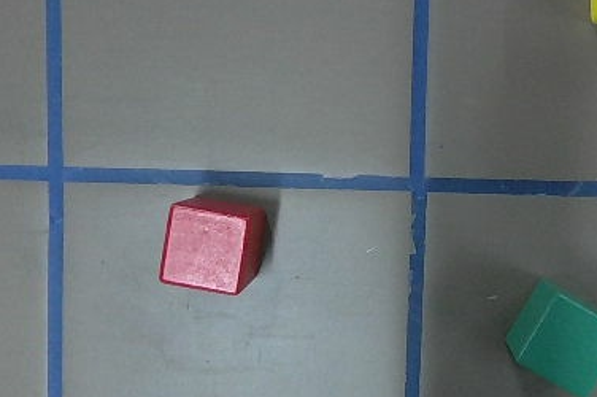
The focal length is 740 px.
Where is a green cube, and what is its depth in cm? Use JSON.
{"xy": [561, 340], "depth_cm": 44.3}
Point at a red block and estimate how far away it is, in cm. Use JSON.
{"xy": [215, 237], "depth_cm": 44.3}
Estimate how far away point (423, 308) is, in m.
0.50
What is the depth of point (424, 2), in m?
0.48
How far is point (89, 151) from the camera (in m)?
0.49
